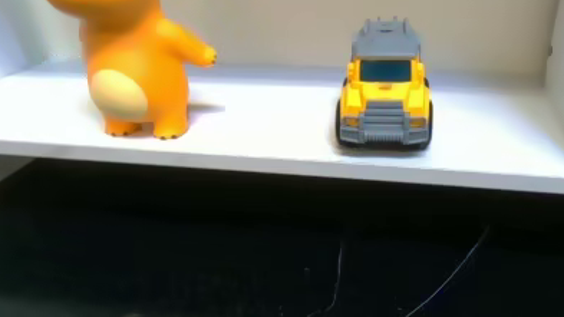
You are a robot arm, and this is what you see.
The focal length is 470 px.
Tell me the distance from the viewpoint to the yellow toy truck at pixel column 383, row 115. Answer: 27.9 cm.
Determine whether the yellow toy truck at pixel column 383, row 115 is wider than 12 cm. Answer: No.
